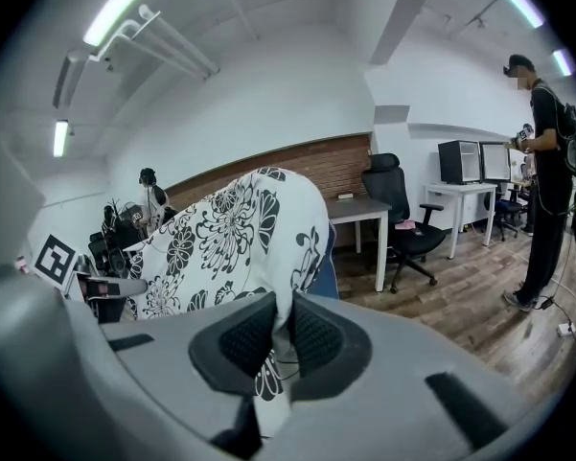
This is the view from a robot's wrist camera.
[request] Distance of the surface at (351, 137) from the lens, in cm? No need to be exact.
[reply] 142
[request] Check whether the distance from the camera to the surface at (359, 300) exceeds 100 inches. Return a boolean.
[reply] False
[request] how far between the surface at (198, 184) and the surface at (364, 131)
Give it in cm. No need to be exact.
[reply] 232
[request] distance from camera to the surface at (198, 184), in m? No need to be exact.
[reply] 1.93
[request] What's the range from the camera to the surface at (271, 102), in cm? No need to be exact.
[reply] 129
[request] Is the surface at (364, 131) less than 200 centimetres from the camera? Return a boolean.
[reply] True
